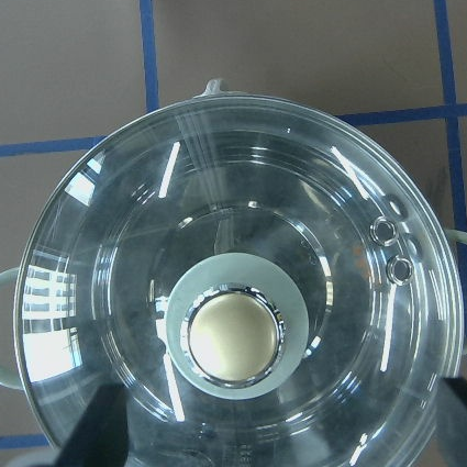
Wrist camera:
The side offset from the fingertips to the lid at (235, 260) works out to 1.4 cm to the left.
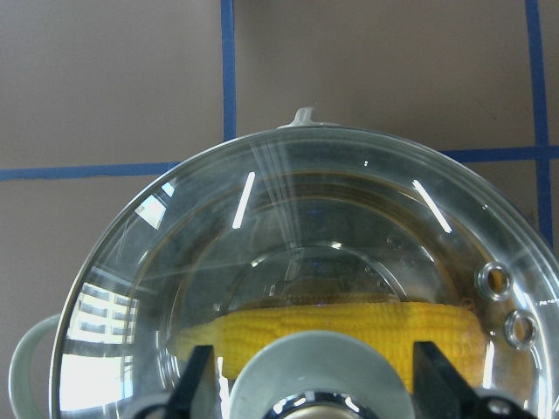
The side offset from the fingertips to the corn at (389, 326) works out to 4.5 cm to the right.
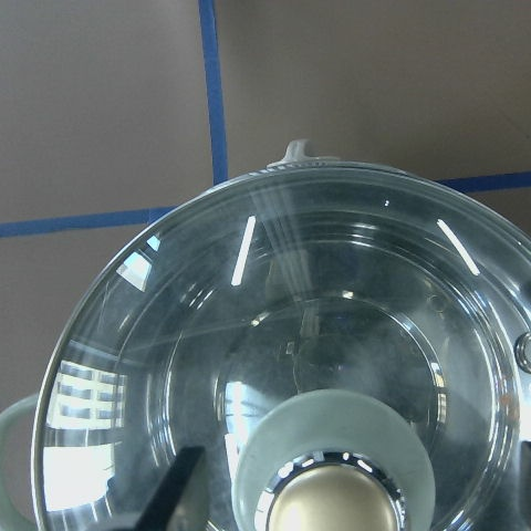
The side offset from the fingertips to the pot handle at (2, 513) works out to 15.2 cm to the left.
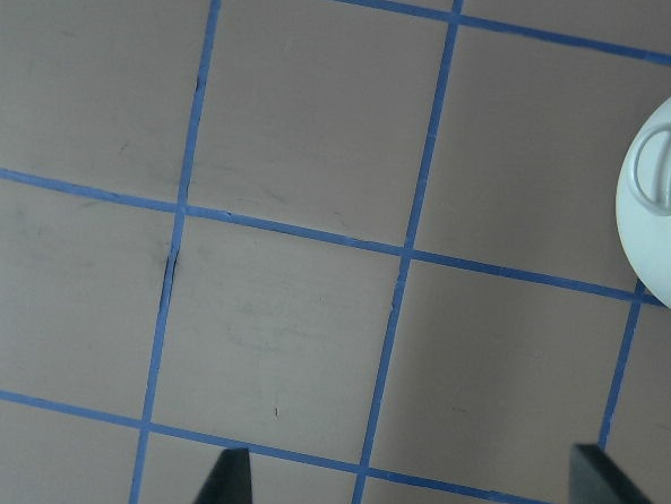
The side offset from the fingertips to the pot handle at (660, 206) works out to 22.1 cm to the right.
